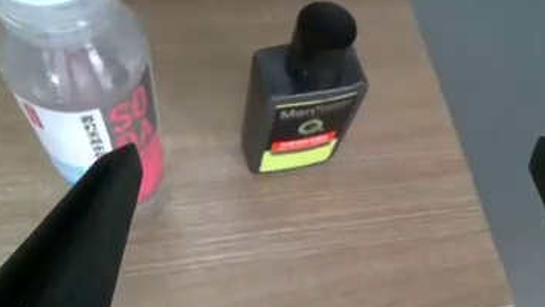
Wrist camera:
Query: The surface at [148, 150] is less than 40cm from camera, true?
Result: yes
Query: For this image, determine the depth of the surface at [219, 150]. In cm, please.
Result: 37.2cm
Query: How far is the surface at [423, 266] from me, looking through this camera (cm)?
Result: 35.2cm
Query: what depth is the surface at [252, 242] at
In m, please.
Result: 0.342m
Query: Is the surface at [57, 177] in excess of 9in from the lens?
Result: yes
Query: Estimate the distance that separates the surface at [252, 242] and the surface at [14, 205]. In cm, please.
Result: 15.7cm
